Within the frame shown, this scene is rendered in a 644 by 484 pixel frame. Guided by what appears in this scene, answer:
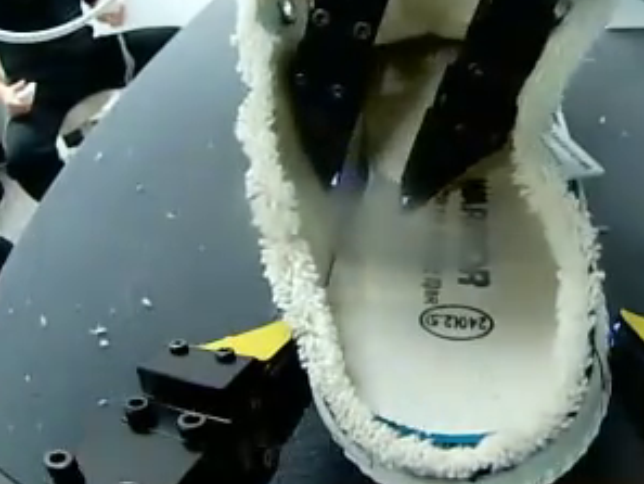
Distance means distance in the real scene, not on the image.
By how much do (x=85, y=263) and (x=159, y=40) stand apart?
1.254 m

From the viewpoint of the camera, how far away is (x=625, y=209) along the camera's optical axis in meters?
0.147

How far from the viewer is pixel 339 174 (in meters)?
0.147

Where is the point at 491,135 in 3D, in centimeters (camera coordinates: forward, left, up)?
(12.3, -4.8, 3.1)

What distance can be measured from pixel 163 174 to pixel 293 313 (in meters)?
0.160

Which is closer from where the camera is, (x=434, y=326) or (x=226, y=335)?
(x=434, y=326)

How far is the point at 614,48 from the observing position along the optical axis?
0.234 metres

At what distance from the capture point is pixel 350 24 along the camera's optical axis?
0.374ft

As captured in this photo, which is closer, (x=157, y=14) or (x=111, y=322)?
(x=111, y=322)

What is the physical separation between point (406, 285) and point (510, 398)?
0.042 metres

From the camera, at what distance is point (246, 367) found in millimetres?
88

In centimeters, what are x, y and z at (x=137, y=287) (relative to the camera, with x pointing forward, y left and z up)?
(18.0, 7.8, -2.1)

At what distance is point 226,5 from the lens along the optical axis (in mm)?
458

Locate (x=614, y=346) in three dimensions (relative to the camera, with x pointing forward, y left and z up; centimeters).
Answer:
(9.4, -6.8, -2.9)

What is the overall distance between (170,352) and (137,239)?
0.124m

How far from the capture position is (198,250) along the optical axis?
0.613ft

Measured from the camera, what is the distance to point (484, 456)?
0.079 metres

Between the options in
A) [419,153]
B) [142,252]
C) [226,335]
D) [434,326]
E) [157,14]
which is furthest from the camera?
[157,14]

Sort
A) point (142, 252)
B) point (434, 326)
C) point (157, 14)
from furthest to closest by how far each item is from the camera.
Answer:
point (157, 14)
point (142, 252)
point (434, 326)

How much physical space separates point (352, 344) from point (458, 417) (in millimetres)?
31

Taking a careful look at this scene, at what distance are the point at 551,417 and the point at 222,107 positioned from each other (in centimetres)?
24.9

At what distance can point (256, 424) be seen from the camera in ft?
0.295

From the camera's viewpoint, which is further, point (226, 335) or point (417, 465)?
point (226, 335)
